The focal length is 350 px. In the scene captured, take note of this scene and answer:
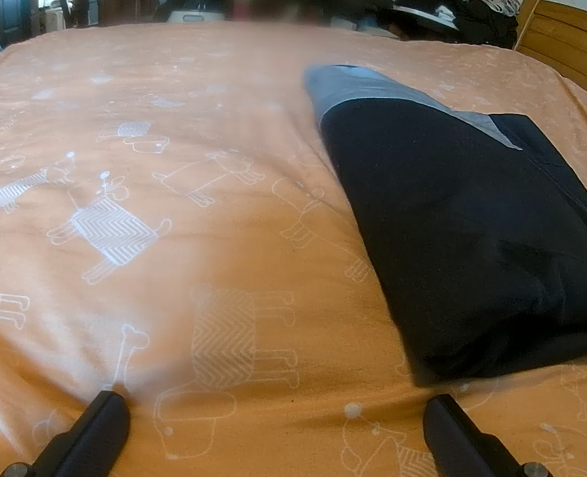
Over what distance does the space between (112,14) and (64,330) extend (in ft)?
6.743

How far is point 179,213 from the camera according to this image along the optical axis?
0.149 m

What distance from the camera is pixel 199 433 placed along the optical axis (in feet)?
0.282

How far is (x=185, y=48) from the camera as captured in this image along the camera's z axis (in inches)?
19.90

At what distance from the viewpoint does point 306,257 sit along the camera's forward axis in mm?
143

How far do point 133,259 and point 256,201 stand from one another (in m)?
0.064

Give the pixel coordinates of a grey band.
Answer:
(364,86)

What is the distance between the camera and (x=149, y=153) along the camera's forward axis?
0.615 ft

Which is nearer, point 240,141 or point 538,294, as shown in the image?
point 538,294

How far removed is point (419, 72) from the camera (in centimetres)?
64.8

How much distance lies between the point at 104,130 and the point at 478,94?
65.0 cm

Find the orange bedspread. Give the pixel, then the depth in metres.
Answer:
(108, 157), 0.180 metres

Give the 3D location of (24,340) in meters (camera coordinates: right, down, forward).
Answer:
(-0.091, 0.030, 0.090)

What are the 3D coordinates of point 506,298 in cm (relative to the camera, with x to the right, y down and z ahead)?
(7.0, 1.7, 10.0)

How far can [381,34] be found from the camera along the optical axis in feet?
4.281

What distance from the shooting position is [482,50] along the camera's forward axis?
38.07 inches

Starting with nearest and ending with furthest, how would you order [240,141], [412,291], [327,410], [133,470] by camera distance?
[133,470]
[327,410]
[412,291]
[240,141]

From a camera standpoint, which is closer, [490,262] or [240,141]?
[490,262]

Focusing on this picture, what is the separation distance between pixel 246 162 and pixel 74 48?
0.629 metres
